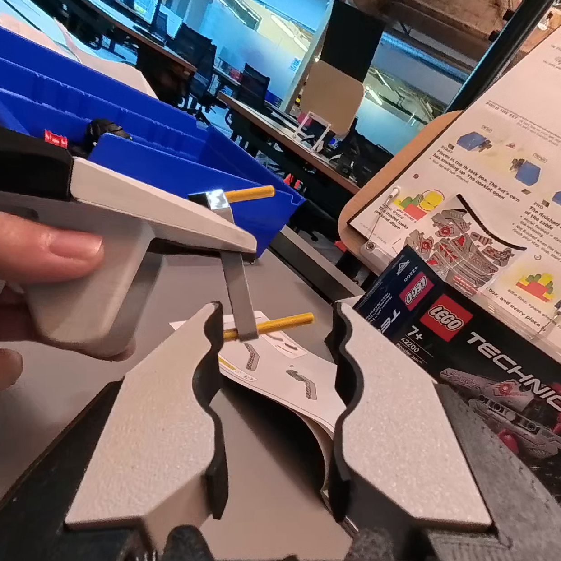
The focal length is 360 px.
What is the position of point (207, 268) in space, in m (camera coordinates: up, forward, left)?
(0.007, 0.424, 0.085)

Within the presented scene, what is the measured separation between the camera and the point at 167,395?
3.29 inches

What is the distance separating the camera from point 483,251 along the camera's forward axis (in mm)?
431

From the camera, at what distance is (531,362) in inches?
10.86

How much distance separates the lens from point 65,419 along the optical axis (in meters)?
0.183

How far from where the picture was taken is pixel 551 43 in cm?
52.9

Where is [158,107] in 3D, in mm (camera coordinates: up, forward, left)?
(218, 525, 163)

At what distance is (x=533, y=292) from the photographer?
40.1 cm

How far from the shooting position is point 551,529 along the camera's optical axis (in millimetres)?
55

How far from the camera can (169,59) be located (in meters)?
3.454

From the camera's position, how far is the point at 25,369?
7.74 inches

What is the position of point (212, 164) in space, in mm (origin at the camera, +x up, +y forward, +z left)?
(166, 589, 105)

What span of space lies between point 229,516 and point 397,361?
0.488 feet
